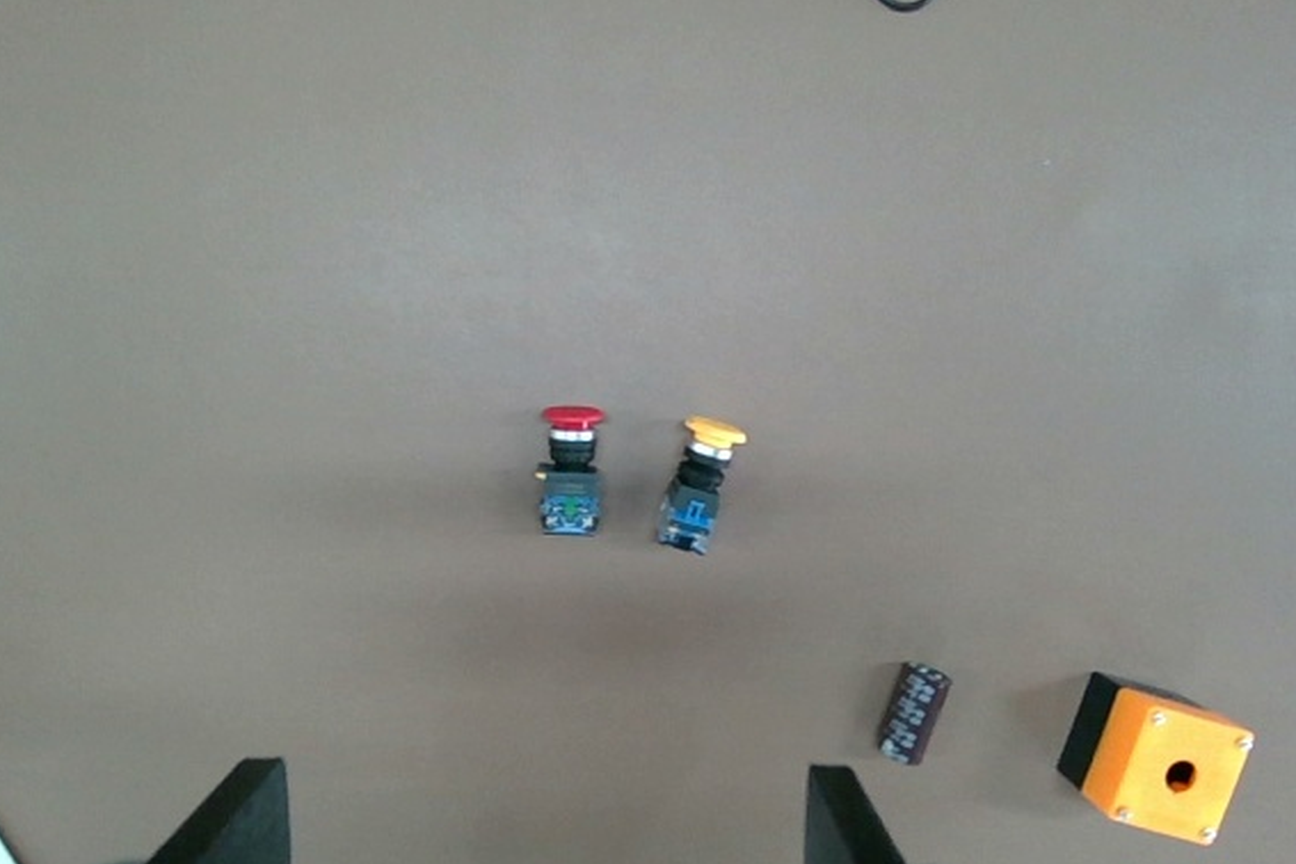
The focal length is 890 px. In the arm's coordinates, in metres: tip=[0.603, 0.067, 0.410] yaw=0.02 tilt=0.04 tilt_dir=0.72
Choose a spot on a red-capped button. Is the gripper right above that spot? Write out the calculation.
Red-capped button: at (570, 474)
Spot straight below the gripper: (572, 505)
Offset right in the image ≈ -0.001 m
Offset up in the image ≈ 0.019 m
Image right, in the arm's axes = (cos(yaw), sin(yaw)) = (cos(0.02), sin(0.02)) = (1.000, 0.020)
Image up, in the arm's axes = (-sin(yaw), cos(yaw)) = (-0.020, 1.000)
Move = offset right × image right + offset up × image up = -0.001 × (1.000, 0.020) + 0.019 × (-0.020, 1.000) = (-0.001, 0.019) m
Goal = tip + move = (0.603, 0.067) + (-0.001, 0.019) = (0.602, 0.086) m
Length of the move = √((-0.001)² + 0.019²) = 0.019 m
Lined up (within 0.02 m)? 0.019 < 0.02, so yes
